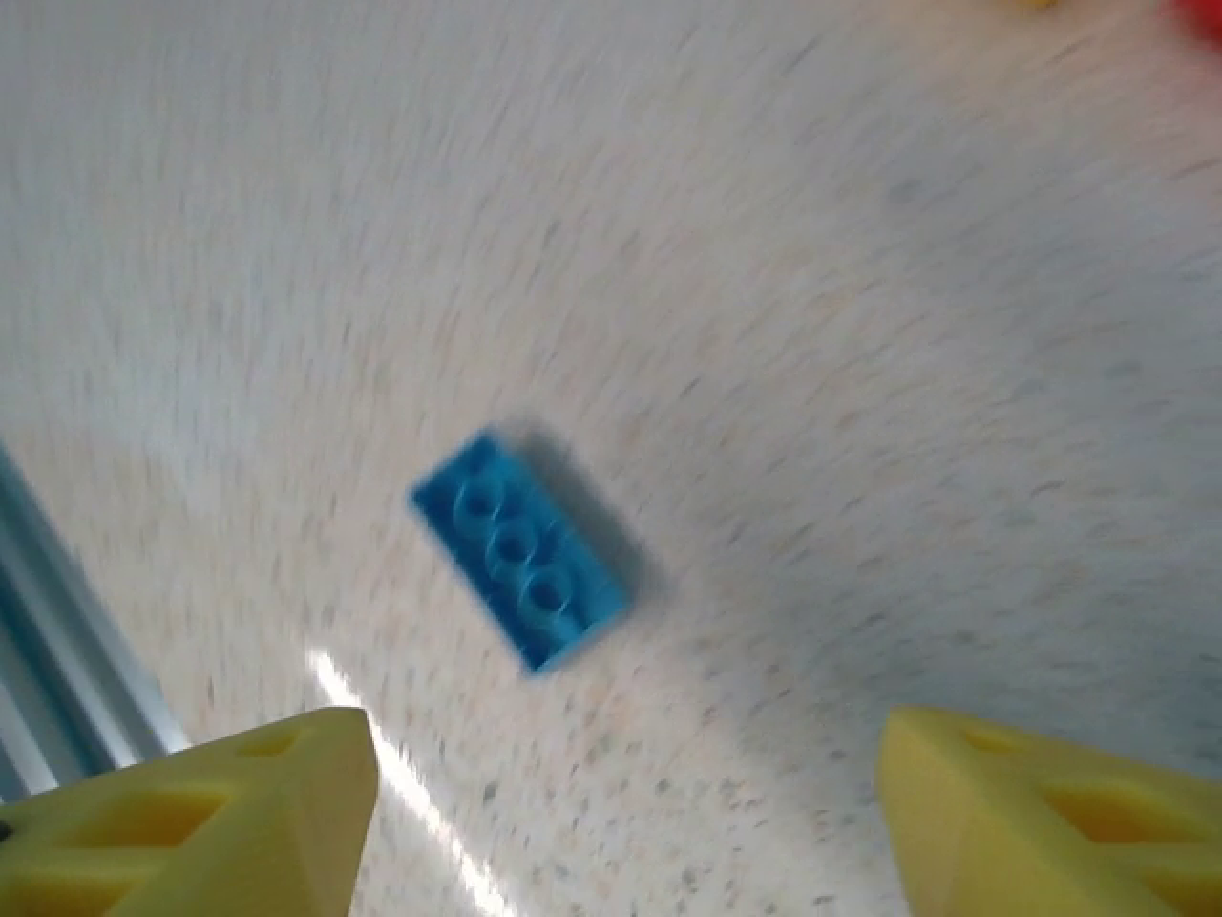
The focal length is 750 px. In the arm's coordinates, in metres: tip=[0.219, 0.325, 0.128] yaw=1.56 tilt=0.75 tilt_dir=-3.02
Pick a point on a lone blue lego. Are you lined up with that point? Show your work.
Lone blue lego: at (520, 551)
Spot straight below the gripper: (678, 708)
Gap right in the image ~ -0.040 m
Gap up in the image ~ 0.042 m
Image right, in the arm's axes = (cos(yaw), sin(yaw)) = (cos(1.56), sin(1.56)) = (0.011, 1.000)
Image up, in the arm's axes = (-sin(yaw), cos(yaw)) = (-1.000, 0.011)
Move = gap right * image right + gap up * image up = -0.040 * (0.011, 1.000) + 0.042 * (-1.000, 0.011) = (-0.042, -0.040) m
Goal = tip + move = (0.219, 0.325) + (-0.042, -0.040) = (0.177, 0.285) m
Length of the move = sqrt((-0.042)**2 + (-0.040)**2) = 0.058 m
Lined up (within 0.02 m)? 0.058 >= 0.02, so no
